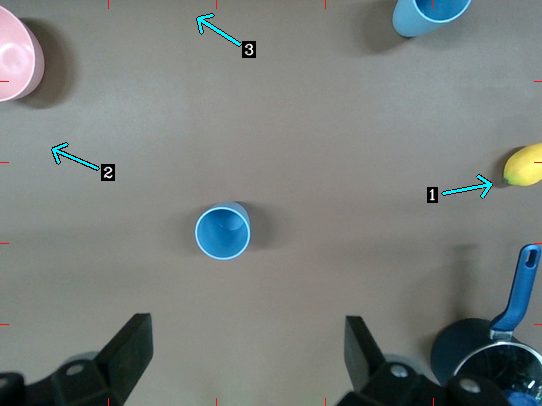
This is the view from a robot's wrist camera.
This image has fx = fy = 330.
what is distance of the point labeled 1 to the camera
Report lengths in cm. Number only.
56.4
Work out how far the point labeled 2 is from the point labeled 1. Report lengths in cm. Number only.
74.9
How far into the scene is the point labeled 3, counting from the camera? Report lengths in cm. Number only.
50.8
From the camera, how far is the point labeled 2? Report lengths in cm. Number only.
54.6
